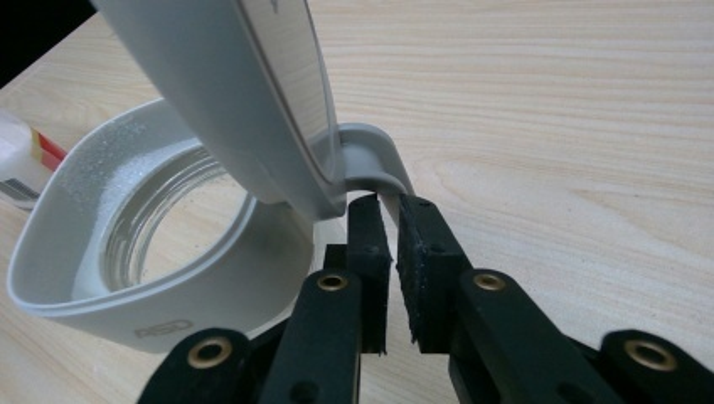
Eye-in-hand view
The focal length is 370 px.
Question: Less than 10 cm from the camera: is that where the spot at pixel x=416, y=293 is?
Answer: Yes

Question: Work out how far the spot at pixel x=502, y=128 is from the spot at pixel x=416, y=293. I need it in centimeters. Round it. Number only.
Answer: 16

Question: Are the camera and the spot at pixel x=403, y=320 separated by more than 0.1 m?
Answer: Yes

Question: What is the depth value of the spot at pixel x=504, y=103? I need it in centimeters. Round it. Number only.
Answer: 22

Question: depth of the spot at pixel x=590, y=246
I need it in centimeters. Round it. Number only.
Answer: 16

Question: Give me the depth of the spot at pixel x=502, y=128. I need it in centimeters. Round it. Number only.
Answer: 21

